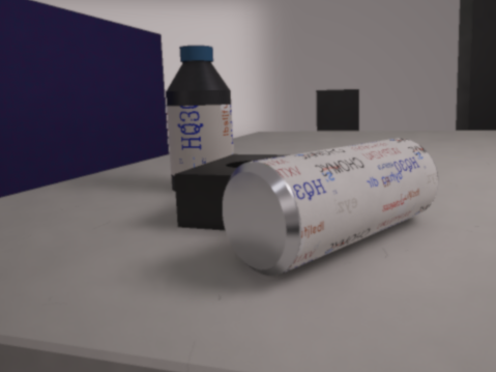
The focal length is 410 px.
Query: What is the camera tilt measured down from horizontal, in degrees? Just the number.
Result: 12
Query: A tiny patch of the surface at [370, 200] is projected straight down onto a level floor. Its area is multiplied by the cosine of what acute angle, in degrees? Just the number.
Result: 84
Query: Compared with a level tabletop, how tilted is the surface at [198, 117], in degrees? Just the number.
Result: 90
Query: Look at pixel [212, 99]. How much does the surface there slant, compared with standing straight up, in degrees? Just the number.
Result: 0
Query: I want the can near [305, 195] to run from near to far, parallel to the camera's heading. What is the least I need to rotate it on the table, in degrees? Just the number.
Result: 51
